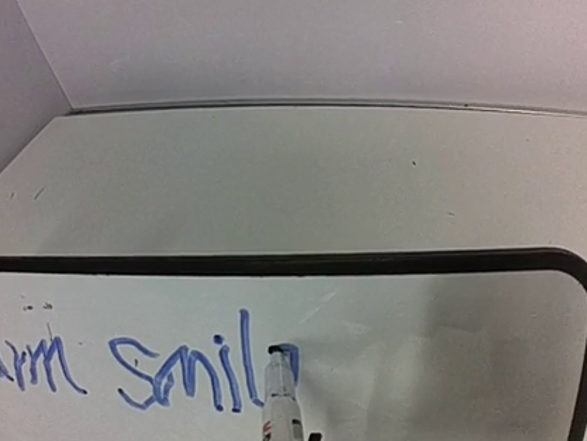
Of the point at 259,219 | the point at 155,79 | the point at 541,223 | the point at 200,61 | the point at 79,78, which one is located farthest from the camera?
the point at 79,78

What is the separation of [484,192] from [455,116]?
5.04 inches

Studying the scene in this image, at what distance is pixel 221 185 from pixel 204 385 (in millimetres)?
370

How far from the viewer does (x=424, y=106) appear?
565mm

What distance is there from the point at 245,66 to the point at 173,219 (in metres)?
0.259

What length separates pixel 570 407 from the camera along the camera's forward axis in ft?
0.441

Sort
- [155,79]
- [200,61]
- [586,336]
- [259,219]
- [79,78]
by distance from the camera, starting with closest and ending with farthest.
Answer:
[586,336], [259,219], [200,61], [155,79], [79,78]

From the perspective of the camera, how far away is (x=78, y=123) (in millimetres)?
736

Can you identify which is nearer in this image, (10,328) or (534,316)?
(534,316)

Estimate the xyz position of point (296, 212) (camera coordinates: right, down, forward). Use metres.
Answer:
(0.003, -0.008, 0.456)

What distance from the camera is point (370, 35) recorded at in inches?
21.19

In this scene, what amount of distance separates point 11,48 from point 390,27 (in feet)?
2.029

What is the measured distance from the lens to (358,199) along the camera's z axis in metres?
0.447

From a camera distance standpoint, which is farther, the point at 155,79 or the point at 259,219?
the point at 155,79

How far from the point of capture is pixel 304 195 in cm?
46.9

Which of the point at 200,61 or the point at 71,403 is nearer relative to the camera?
the point at 71,403

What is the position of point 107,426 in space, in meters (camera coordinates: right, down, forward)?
(-0.075, 0.084, 0.175)

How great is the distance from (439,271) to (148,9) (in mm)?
620

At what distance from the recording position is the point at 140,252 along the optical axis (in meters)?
0.469

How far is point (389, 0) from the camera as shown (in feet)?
1.628

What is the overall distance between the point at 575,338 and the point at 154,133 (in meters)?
0.599

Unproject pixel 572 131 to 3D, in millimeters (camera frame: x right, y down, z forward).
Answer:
(290, -93, 443)

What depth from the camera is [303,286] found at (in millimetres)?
144
